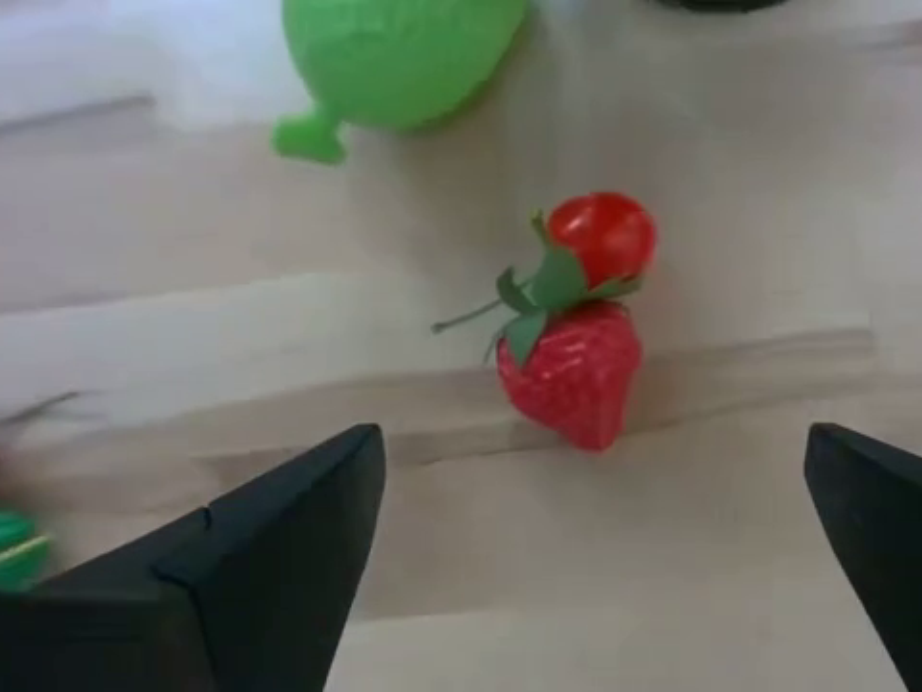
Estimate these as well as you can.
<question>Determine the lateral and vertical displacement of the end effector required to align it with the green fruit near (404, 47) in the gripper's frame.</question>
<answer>The in-plane displacement from the gripper axis to the green fruit near (404, 47) amounts to 41 mm to the left and 68 mm up.</answer>
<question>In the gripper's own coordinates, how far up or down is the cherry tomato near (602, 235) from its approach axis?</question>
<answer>In the gripper's frame, the vertical correction needed to align with the cherry tomato near (602, 235) is 30 mm up.</answer>
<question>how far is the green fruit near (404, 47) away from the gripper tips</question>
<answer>Approximately 91 mm.</answer>
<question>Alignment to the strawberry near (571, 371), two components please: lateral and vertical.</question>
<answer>Go 7 mm to the left and 5 mm up.</answer>
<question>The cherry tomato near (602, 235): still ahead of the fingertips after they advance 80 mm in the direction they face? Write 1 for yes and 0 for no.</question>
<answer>0</answer>
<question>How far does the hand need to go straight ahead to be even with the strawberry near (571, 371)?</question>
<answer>Estimated 23 mm.</answer>
